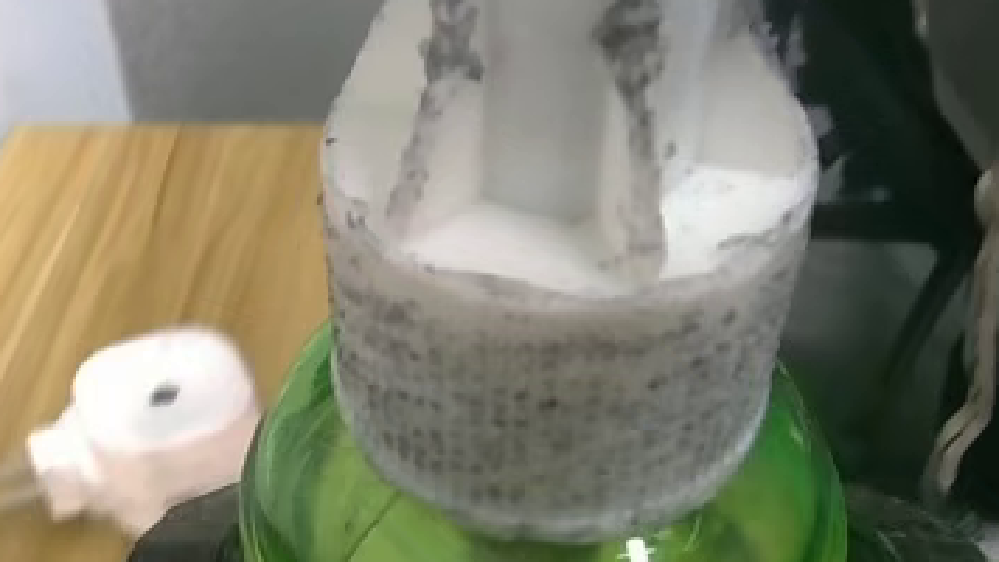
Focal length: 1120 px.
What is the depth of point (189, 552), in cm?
7.6
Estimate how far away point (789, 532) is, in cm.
7.0
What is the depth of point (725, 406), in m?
0.057
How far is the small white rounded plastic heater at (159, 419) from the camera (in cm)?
34.0
